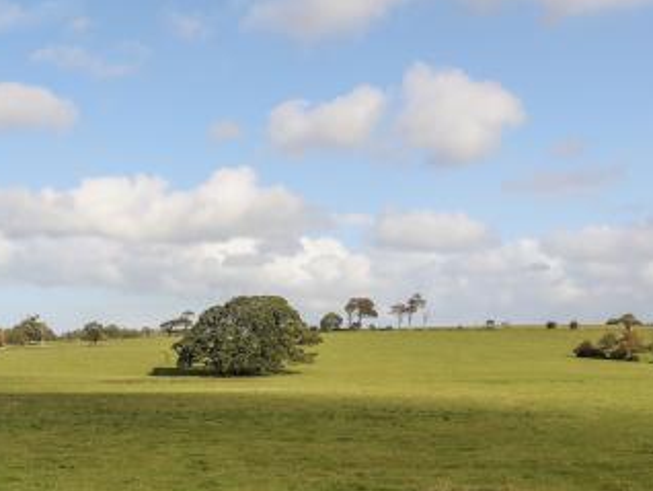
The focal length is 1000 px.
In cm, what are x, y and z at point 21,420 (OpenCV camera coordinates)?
(-2138, 1231, 6910)

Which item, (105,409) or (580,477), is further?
(105,409)

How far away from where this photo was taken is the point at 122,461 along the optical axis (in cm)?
4599

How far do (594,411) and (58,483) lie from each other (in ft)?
165

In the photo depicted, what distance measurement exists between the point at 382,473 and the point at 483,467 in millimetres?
4954

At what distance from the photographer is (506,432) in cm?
6161

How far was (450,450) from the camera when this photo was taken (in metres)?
51.2

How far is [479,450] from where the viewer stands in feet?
168

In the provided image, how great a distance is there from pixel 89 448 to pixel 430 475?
61.1 ft

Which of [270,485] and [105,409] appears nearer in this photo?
[270,485]

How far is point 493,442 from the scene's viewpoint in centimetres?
5540

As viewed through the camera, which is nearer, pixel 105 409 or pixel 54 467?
pixel 54 467

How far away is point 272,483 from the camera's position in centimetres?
3913

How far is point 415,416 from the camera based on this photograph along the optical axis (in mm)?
74624

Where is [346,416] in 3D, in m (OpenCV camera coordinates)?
(1.19, 12.21, 73.80)

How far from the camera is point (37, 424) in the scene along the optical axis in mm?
65747

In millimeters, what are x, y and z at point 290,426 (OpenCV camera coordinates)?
(-2476, 11612, 65698)

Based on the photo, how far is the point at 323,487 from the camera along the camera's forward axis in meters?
38.2

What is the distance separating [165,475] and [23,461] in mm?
8543

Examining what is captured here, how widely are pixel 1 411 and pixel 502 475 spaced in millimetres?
47351

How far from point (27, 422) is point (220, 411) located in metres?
16.3
